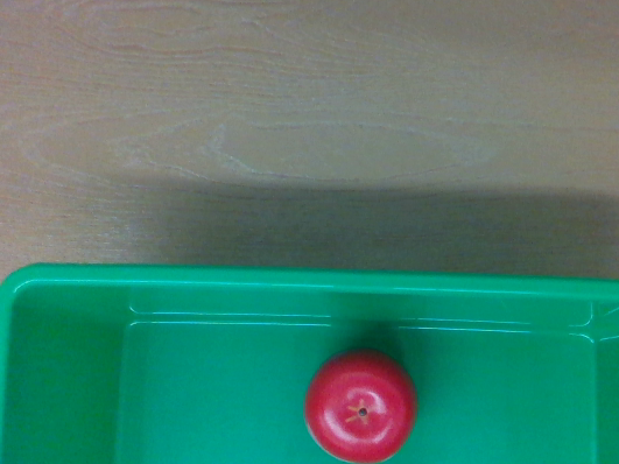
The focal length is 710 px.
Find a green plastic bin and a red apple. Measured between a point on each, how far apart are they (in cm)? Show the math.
Green plastic bin: at (154, 381), depth ≈ 51.8 cm
Red apple: at (361, 399), depth ≈ 45.1 cm
Gap across the image ≈ 15.2 cm
Depth gap = 51.8 − 45.1 = 6.7 cm
Straight-line distance = √(gap across the image² + depth gap²) = √(15.2² + 6.7²) = 16.6 cm
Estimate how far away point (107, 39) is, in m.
0.542
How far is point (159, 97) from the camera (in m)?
0.539
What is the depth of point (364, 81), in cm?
54.0
